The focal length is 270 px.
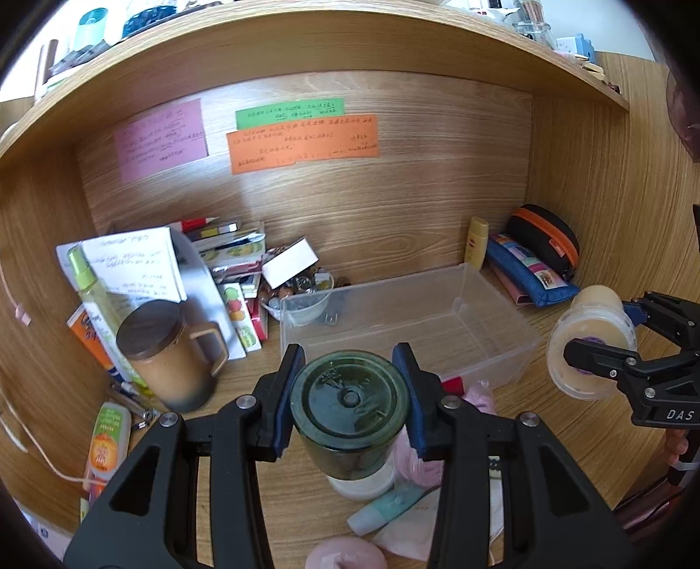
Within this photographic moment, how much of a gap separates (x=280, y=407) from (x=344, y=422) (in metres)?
0.021

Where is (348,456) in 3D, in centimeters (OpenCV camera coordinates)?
(-0.1, 5.5, 7.3)

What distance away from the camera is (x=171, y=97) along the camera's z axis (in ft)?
0.739

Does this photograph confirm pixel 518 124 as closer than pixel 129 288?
No

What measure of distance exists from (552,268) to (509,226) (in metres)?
0.124

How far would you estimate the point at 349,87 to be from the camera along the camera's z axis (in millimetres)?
292

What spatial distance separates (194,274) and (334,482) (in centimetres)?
24.2

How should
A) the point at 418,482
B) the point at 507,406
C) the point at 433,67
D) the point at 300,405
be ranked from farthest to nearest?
the point at 433,67 → the point at 507,406 → the point at 418,482 → the point at 300,405

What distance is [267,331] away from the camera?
36.4cm

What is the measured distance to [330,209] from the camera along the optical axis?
388 millimetres

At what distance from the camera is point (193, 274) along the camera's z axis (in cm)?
25.0

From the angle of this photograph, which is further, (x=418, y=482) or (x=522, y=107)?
(x=522, y=107)

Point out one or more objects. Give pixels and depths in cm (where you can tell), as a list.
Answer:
- small bowl (302, 307): 33.3 cm
- teal tube (385, 510): 16.4 cm
- white lid (363, 486): 17.5 cm
- dark green bottle (350, 405): 8.3 cm
- desk (271, 482): 19.9 cm
- clear bin (411, 324)

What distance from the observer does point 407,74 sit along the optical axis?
0.292 meters

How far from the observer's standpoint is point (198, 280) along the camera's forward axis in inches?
10.14

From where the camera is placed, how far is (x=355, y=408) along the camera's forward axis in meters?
0.083

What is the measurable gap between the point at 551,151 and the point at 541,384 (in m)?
0.393

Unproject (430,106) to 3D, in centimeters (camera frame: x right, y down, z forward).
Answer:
(12.0, -26.5, 32.8)
